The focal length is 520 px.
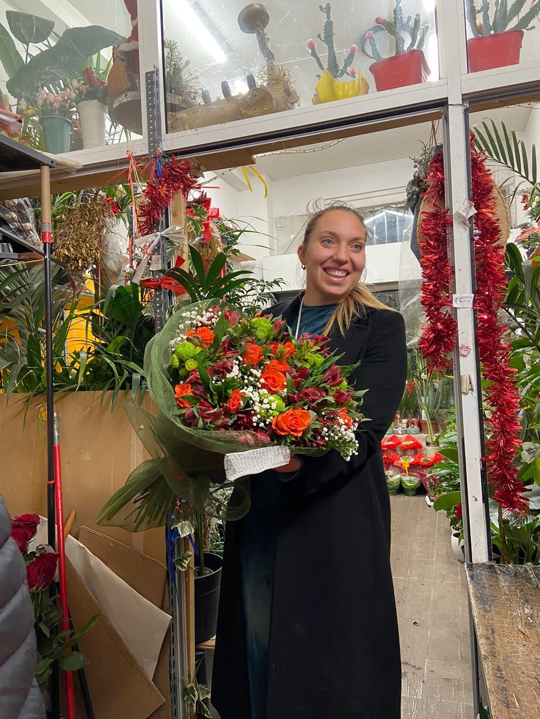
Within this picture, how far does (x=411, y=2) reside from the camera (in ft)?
4.83

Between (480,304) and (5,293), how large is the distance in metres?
1.74

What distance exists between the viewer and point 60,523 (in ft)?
5.30

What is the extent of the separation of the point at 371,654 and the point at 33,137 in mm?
2011

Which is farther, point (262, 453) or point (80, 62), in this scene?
point (80, 62)

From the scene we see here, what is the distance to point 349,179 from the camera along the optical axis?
23.2 ft

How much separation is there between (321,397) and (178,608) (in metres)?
1.00

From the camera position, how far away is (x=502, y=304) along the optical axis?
160cm

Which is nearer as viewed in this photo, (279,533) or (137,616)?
(279,533)

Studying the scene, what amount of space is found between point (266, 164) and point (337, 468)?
6.33 m

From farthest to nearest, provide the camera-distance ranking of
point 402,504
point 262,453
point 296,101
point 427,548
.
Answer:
point 402,504, point 427,548, point 296,101, point 262,453

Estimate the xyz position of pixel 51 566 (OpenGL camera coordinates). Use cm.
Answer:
(-61, -58, -145)

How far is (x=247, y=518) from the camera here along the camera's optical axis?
54.2 inches

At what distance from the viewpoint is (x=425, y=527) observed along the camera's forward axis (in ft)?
13.8

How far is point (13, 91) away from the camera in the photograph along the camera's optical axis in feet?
6.39

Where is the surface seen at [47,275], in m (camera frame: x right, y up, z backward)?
(-0.65, 0.25, -1.53)

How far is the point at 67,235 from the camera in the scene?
2.25m

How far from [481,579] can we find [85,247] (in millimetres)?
1903

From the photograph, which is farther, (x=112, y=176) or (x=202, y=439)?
(x=112, y=176)

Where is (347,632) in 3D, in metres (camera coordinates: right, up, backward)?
(0.18, -0.63, -1.21)

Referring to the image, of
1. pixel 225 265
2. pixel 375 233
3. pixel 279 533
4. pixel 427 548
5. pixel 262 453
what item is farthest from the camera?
pixel 375 233

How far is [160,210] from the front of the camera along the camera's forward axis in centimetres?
172

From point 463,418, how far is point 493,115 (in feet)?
16.2
